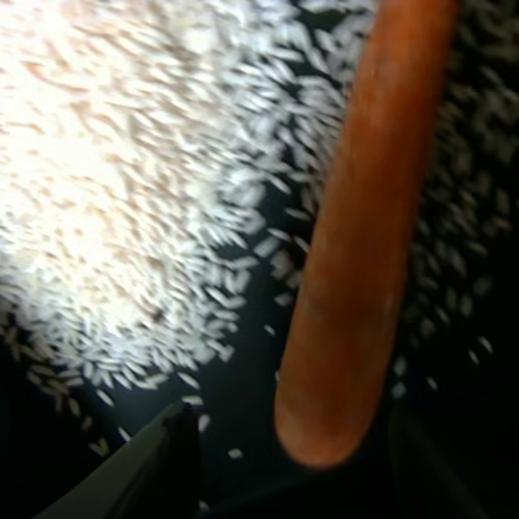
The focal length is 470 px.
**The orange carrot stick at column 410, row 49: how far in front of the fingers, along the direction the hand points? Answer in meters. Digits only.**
0.046

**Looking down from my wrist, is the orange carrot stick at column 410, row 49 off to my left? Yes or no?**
no

